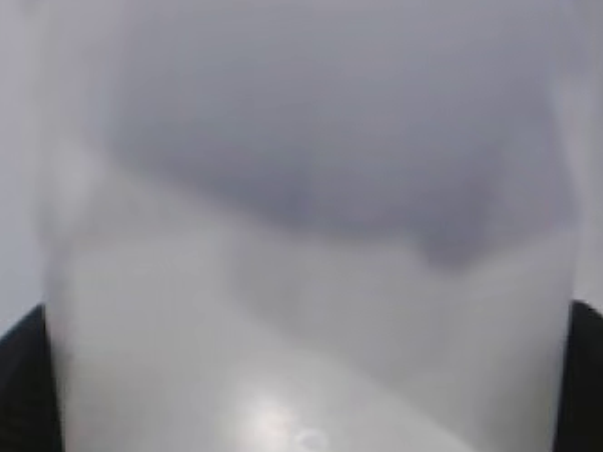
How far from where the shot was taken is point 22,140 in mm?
152

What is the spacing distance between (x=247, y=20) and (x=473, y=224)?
0.03 m

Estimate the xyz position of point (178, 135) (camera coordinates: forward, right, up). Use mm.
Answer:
(96, -13, 10)

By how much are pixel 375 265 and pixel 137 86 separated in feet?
0.11

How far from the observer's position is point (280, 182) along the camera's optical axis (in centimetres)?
9.8

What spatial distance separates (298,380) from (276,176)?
0.99 inches

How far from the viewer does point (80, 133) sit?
0.317 ft

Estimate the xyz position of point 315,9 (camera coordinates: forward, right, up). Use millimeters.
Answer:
(93, 1, 23)

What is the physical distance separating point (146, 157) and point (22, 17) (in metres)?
0.06

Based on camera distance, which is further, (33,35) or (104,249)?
(33,35)

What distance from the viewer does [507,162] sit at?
98 mm

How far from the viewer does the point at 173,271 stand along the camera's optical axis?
10.1 centimetres

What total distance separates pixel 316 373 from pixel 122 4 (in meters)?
0.05

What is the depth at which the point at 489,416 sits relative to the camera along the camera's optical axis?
109 millimetres

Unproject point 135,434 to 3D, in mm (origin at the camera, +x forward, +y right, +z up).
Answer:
(109, -20, -25)

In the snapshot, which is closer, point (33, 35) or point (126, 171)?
point (126, 171)

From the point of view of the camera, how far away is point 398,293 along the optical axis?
0.10 m

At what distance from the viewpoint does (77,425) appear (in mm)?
109

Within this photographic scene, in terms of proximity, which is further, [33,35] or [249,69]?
[33,35]

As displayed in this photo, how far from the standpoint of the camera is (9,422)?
0.09 metres
